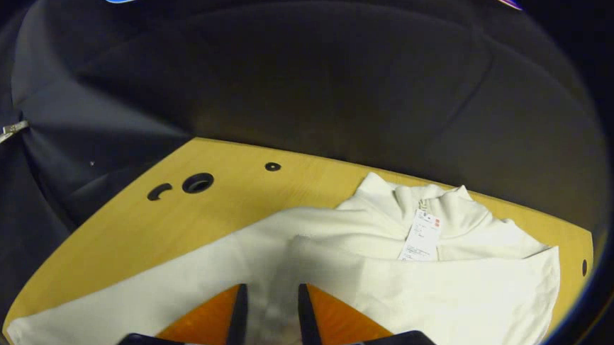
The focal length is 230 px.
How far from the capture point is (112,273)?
0.17 m

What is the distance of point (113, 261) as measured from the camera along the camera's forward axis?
185 mm

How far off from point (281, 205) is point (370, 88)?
0.19 meters

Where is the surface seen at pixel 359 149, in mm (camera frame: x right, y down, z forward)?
(77, -39, 323)

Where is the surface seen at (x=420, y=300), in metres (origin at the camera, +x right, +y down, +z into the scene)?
(0.112, 0.127, 0.159)

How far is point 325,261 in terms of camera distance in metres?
0.19

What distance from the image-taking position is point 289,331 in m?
0.14

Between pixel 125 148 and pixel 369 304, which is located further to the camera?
pixel 125 148

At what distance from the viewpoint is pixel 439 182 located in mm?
319

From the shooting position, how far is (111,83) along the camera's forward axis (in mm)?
269

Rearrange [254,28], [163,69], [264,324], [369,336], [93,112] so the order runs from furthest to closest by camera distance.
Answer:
[93,112]
[163,69]
[254,28]
[264,324]
[369,336]

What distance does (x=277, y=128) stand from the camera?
335 millimetres

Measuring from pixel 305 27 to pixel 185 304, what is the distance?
1.073ft

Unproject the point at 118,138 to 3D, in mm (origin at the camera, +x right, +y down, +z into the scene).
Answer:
(-409, -99, 371)

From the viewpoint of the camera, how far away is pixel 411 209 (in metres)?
0.26

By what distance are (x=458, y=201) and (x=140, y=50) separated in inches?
19.73

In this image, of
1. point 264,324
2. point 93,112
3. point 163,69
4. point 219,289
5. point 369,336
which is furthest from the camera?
point 93,112

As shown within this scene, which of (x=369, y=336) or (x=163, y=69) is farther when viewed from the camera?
(x=163, y=69)

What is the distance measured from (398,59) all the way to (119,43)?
0.35 m

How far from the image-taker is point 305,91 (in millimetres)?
263

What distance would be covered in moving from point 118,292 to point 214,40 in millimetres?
348

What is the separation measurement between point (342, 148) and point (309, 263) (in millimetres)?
203

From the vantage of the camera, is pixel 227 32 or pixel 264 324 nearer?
pixel 264 324
